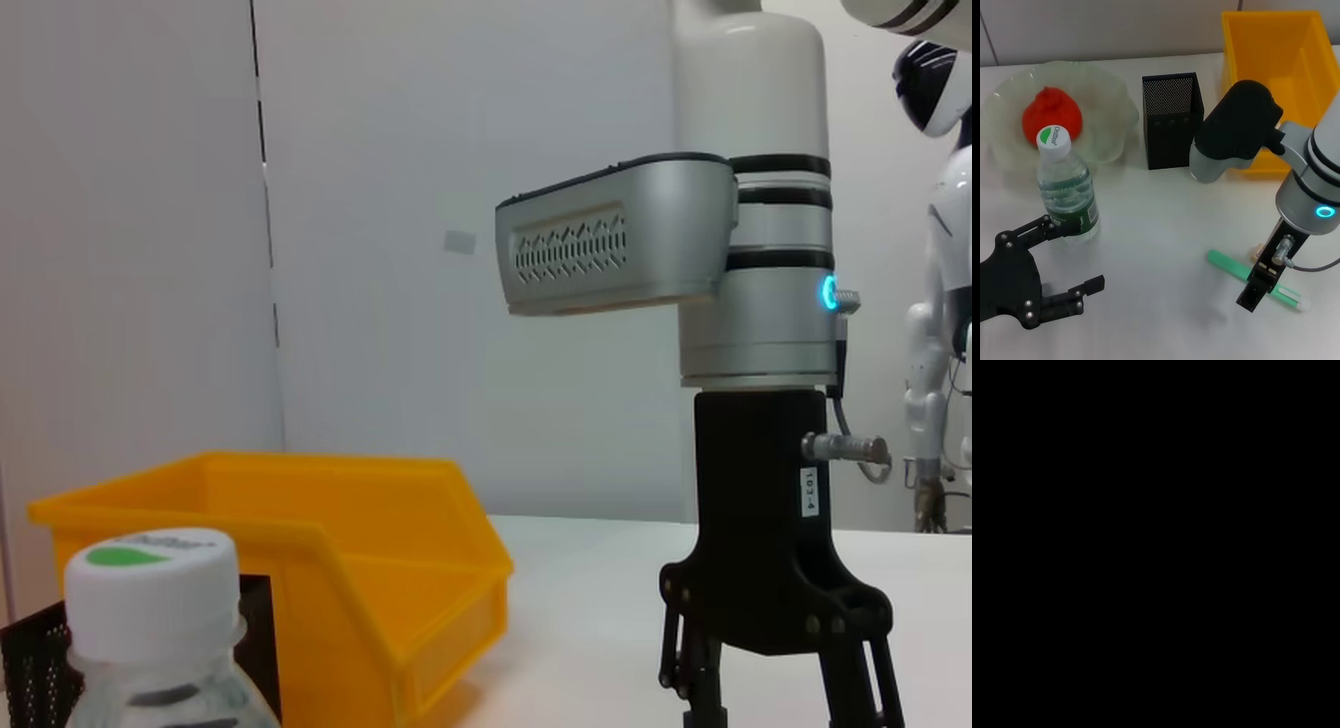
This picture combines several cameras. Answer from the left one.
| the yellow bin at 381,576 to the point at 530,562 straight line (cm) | 20.3 |
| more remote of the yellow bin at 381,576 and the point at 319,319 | point at 319,319 |
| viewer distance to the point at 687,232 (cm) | 29.2 |
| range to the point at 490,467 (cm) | 90.5 |
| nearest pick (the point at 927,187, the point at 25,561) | point at 25,561 |
